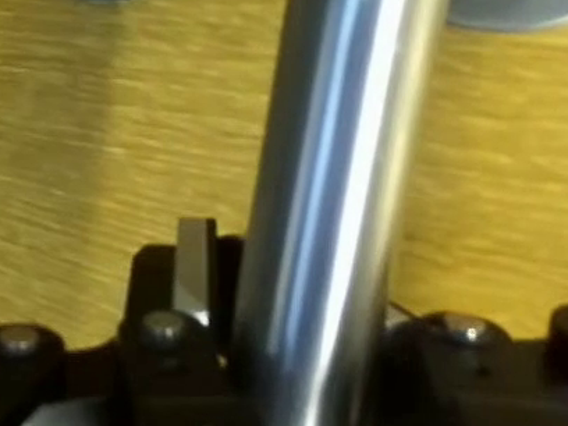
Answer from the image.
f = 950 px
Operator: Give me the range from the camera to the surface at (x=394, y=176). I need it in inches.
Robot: about 4.8 inches
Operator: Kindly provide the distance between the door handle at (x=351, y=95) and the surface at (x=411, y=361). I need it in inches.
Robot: about 1.5 inches
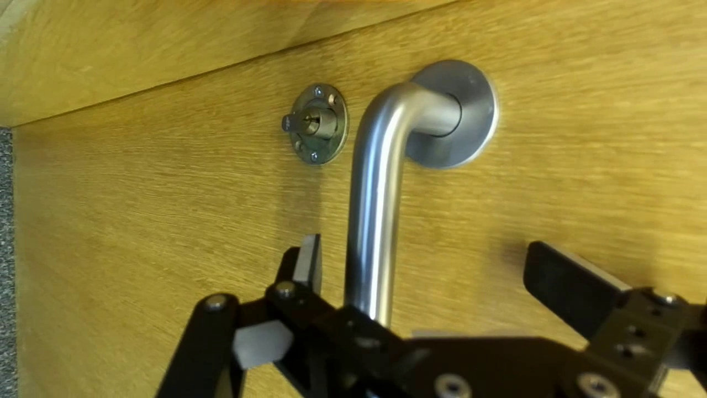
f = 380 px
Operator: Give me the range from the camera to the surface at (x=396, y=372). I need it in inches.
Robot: about 2.9 inches
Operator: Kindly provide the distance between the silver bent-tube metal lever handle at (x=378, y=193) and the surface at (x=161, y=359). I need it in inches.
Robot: about 13.7 inches
